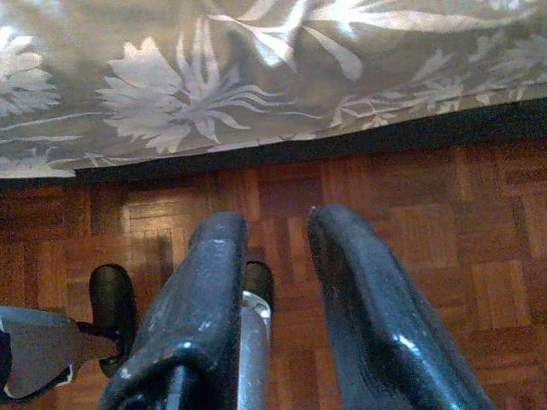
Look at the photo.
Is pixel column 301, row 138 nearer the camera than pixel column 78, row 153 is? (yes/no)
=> no
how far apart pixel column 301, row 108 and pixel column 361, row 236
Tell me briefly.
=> Estimated: 38.4 centimetres.
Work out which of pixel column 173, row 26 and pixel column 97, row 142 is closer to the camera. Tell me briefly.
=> Pixel column 173, row 26 is closer.
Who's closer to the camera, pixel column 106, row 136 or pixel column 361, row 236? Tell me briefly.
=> That would be pixel column 361, row 236.
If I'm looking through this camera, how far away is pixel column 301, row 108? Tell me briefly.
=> About 43.8 centimetres.
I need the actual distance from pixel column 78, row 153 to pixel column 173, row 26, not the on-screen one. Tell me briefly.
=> Around 28.2 centimetres.
